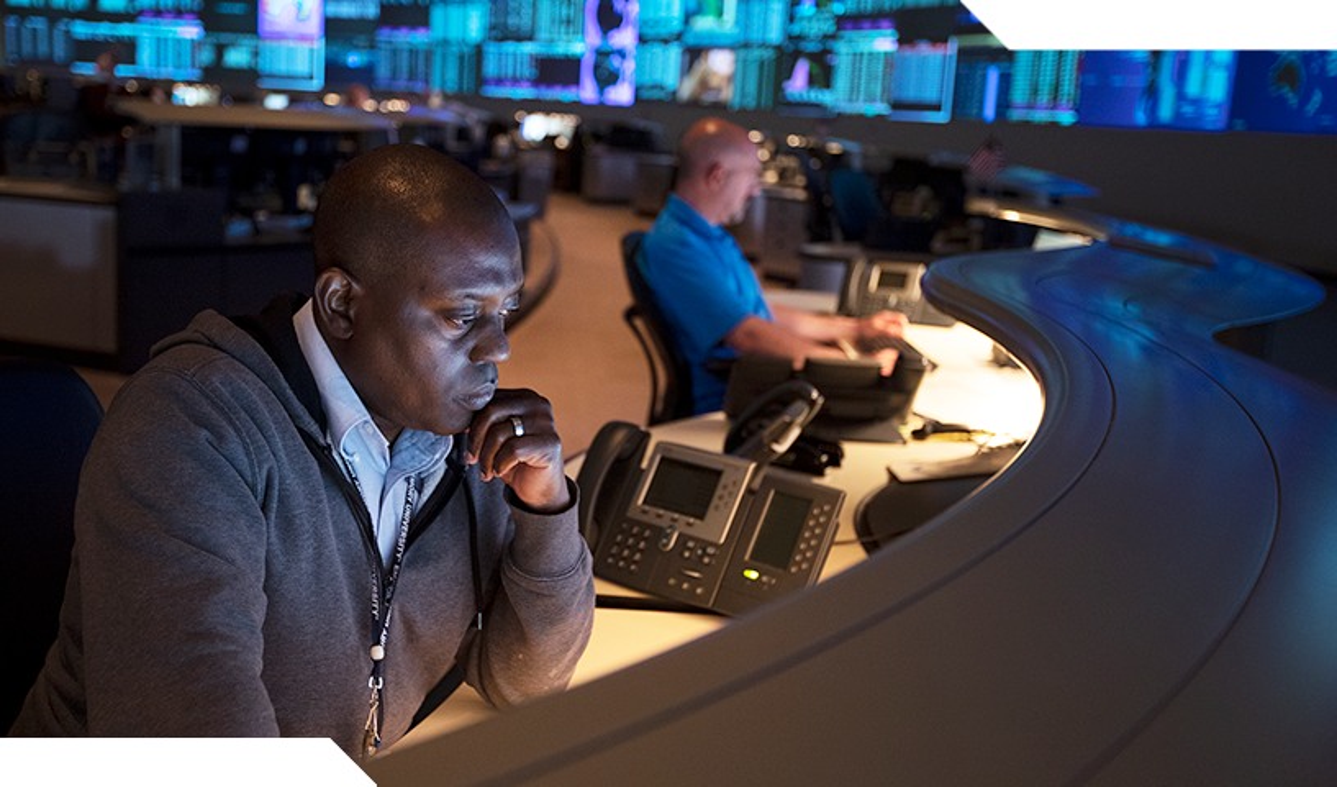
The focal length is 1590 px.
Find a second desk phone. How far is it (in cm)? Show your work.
Location: (705, 517)
Edges: (580, 504), (833, 533)
Size in the image = √((833 − 580)² + (533 − 504)²) = 255 px
Actual size ≈ 34.4 cm
Distance = focal length × actual size / size in the image = 1590 × 34.4 / 255 = 214.5 cm
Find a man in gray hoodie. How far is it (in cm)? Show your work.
Location: (330, 499)
Edges: (153, 735), (512, 223)
Size in the image = √((512 − 153)² + (735 − 223)²) = 625 px
Actual size ≈ 67.5 cm
Distance = focal length × actual size / size in the image = 1590 × 67.5 / 625 = 171.7 cm
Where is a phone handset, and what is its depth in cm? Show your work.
Location: (608, 477)
Edges: (585, 541), (626, 422)
Size in the image = √((626 − 585)² + (541 − 422)²) = 126 px
Actual size ≈ 17.6 cm
Distance = focal length × actual size / size in the image = 1590 × 17.6 / 126 = 222.1 cm
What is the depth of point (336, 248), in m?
1.718
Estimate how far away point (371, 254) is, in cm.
170.5
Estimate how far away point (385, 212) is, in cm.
169.8
